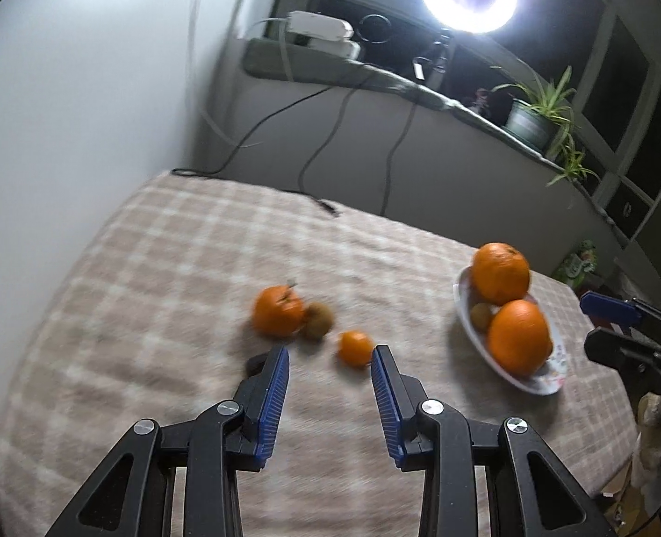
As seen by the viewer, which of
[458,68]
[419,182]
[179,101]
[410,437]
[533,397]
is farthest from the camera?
[458,68]

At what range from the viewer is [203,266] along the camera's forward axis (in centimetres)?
23.4

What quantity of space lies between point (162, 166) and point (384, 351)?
0.425 m

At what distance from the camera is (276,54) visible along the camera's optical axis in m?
0.432

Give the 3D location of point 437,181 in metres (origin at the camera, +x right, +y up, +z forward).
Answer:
(0.254, 0.209, 0.629)

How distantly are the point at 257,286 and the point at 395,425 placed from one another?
186 millimetres

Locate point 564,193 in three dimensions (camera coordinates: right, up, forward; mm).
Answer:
(699, 233, 629)

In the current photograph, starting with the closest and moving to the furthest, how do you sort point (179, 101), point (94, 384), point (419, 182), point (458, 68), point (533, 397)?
point (94, 384) < point (533, 397) < point (179, 101) < point (419, 182) < point (458, 68)

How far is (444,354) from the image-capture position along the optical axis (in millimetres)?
244

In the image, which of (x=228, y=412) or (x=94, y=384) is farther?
(x=94, y=384)

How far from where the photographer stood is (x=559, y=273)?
0.826m

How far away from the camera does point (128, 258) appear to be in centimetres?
21.1

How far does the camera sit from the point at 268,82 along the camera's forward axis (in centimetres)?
47.2

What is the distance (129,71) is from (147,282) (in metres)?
0.226

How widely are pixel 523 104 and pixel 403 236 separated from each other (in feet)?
2.026

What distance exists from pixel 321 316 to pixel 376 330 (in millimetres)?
58

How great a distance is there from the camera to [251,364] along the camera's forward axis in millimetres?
167

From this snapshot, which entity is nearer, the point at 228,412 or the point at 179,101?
the point at 228,412

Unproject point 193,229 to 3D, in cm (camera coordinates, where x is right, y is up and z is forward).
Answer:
(-13.6, 4.0, 26.3)

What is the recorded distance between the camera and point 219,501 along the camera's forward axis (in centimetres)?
4.3

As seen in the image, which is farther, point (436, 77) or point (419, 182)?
point (436, 77)

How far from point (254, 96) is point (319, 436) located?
1.899ft

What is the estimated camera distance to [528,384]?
211mm
